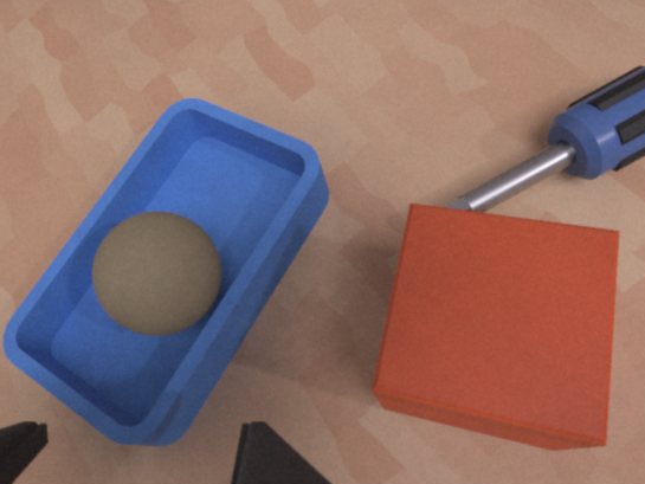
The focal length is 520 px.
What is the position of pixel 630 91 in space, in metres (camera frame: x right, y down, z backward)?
(0.098, -0.048, -0.171)

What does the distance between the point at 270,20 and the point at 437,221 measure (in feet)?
0.52

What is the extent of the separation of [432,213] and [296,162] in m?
0.07

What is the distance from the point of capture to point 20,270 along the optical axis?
0.709 feet

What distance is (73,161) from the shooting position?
0.770ft

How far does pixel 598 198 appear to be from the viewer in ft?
0.61

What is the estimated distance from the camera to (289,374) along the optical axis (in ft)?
0.59

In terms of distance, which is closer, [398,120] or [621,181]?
[621,181]

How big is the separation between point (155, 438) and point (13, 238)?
122 millimetres

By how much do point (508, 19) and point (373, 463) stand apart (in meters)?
0.18

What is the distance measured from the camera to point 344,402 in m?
0.17

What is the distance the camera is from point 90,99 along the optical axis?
0.813ft

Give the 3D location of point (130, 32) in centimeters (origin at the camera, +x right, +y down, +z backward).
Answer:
(-9.7, -10.6, -26.1)

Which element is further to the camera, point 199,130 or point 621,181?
point 199,130

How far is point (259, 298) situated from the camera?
18.4cm

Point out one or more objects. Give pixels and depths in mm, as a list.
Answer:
- cube [502,327]: 124 mm
- ball [156,273]: 156 mm
- screwdriver [595,134]: 168 mm
- tray [234,208]: 206 mm

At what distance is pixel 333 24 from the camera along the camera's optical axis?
23.9 centimetres

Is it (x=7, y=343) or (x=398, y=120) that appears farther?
(x=398, y=120)
